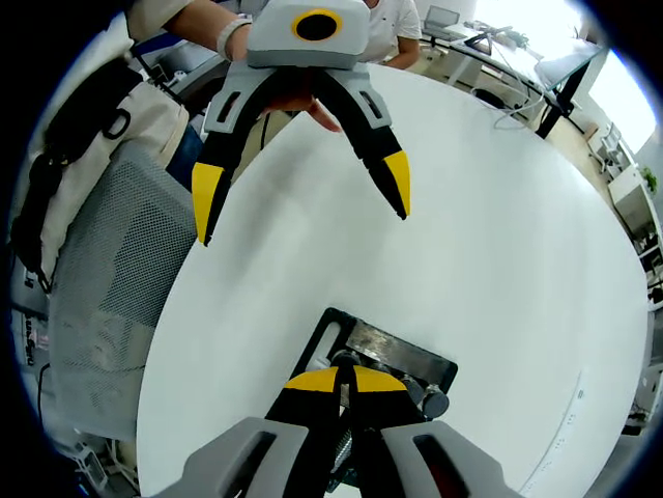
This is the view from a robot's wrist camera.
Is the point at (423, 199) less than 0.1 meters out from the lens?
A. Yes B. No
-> B
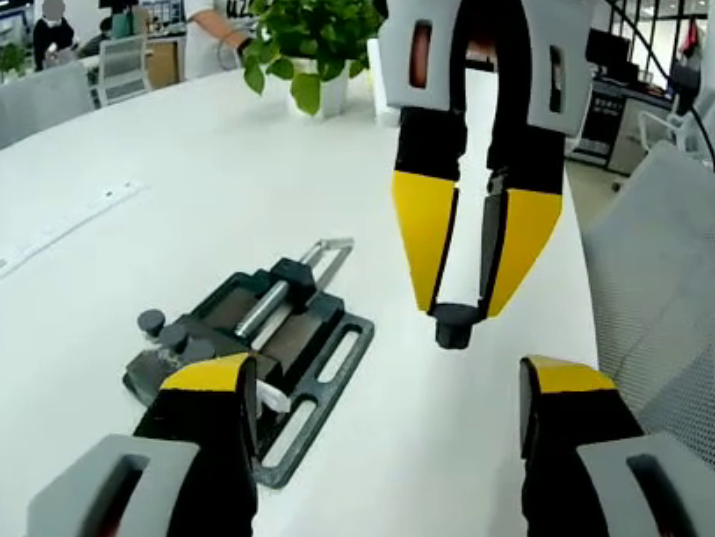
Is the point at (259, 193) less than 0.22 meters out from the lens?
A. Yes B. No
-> B
